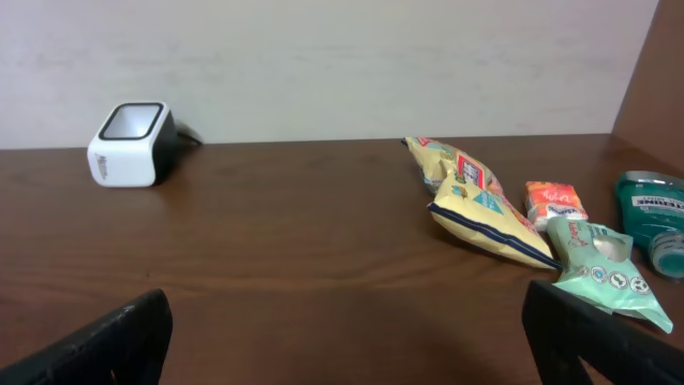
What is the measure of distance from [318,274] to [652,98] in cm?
61.4

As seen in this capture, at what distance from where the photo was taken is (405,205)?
43.6 cm

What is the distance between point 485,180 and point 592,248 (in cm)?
12.1

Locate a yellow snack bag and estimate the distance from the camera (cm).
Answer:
(477, 203), 32.4 cm

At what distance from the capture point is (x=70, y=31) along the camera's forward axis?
0.50 m

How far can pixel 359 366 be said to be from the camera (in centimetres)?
25.3

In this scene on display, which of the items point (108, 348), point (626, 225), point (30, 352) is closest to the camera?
point (108, 348)

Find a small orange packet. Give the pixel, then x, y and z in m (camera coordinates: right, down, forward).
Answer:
(554, 201), at (0.241, 0.010, 0.394)

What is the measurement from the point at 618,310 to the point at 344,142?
1.423ft

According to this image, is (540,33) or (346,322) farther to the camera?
(540,33)

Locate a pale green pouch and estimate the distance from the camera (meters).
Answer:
(601, 270), 0.295 meters

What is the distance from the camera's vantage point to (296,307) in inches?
11.82

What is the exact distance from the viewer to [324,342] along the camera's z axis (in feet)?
0.89

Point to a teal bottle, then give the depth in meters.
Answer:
[653,222], 0.353 meters

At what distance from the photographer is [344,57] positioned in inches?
21.39

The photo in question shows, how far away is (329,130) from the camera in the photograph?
23.83 inches

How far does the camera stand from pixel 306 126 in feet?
1.96

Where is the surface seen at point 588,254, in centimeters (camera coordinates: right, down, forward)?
(22.1, 5.6, 31.1)

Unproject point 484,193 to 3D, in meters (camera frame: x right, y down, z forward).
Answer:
(0.138, 0.001, 0.338)

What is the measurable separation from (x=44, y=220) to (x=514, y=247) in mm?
526

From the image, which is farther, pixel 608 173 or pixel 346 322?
pixel 608 173
